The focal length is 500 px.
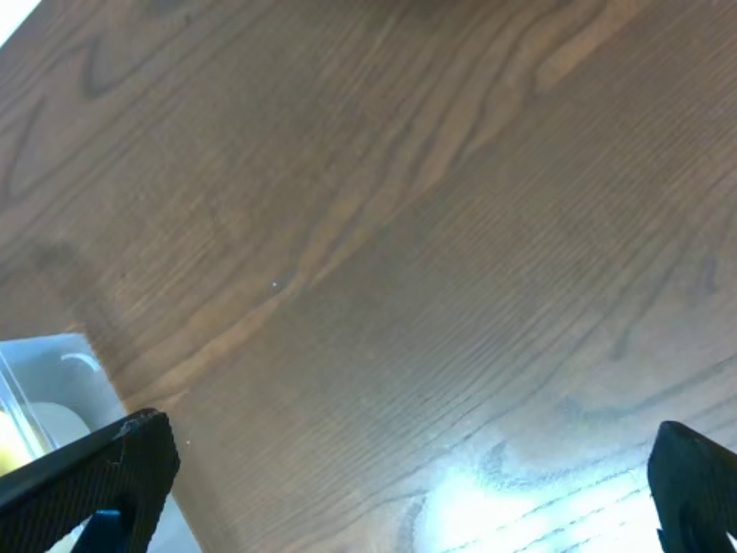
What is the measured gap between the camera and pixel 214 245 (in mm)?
416

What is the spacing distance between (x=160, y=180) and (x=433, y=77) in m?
0.239

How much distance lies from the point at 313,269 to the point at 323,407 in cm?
11.0

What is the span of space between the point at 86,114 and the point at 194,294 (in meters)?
0.182

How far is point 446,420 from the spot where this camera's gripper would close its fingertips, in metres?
0.291

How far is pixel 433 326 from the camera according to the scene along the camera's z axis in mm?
370

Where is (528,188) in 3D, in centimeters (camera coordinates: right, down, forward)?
(11.4, -6.3, 34.5)

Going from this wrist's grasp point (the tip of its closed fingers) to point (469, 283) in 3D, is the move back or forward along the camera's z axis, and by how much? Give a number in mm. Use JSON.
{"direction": "forward", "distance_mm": 266}

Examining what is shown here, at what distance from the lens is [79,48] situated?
44.0cm

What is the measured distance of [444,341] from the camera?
36.8 cm

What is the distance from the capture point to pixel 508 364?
356 millimetres

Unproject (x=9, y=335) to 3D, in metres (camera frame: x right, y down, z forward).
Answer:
(-0.327, 0.054, 0.478)

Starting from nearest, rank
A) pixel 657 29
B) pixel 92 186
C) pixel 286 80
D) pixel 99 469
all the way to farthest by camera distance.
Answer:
pixel 99 469 < pixel 657 29 < pixel 286 80 < pixel 92 186

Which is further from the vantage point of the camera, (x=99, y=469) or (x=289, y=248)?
(x=289, y=248)

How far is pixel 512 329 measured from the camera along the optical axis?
35.4cm

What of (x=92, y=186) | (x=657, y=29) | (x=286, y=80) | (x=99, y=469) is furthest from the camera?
(x=92, y=186)

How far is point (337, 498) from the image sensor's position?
0.399 metres

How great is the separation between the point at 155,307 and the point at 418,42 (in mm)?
302

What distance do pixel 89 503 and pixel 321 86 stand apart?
0.354m

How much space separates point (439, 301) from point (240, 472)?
22.1cm

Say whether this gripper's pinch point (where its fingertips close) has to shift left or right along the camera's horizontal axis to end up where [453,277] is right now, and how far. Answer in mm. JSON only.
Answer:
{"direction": "right", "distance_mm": 56}

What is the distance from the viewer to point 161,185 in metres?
0.426

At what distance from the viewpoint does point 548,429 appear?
351 millimetres

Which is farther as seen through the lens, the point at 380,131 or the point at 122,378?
the point at 122,378

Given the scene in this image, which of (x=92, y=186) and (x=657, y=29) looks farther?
(x=92, y=186)

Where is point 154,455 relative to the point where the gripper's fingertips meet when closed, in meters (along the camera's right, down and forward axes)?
(-0.047, -0.001, 0.001)

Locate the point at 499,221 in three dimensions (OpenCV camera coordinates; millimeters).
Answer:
(95, -39, 352)
